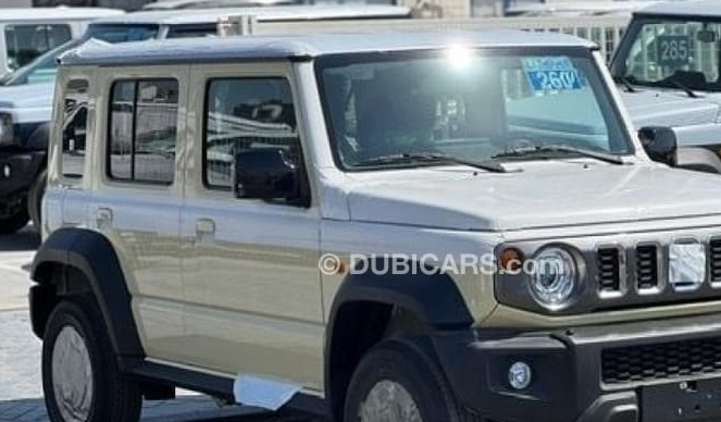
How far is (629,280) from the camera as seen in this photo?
7.42 metres

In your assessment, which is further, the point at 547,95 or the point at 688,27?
the point at 688,27

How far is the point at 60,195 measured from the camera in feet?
32.7

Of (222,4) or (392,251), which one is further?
(222,4)

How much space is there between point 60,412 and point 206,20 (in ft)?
28.1

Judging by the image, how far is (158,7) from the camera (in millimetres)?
21559

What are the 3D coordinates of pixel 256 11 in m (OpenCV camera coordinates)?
(-0.91, -1.73, 19.29)

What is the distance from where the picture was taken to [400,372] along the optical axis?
24.9ft

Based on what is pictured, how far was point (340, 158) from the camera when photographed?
8.26m

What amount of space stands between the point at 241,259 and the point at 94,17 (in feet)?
43.0

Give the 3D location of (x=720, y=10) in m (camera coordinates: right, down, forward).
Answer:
(2.37, -1.32, 14.50)

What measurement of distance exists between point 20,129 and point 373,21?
27.5ft

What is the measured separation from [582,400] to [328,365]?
1242 mm

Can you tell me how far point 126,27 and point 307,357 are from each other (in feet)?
35.6

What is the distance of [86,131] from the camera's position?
980 centimetres

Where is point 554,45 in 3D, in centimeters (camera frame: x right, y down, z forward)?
(78, -67, 889)

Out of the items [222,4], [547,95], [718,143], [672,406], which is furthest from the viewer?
[222,4]

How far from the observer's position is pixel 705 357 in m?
7.55

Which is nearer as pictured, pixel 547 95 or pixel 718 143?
pixel 547 95

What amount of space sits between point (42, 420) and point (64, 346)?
764mm

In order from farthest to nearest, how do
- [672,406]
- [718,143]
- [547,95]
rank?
[718,143]
[547,95]
[672,406]

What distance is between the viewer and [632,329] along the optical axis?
7.42 meters

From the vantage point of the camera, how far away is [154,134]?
934 centimetres
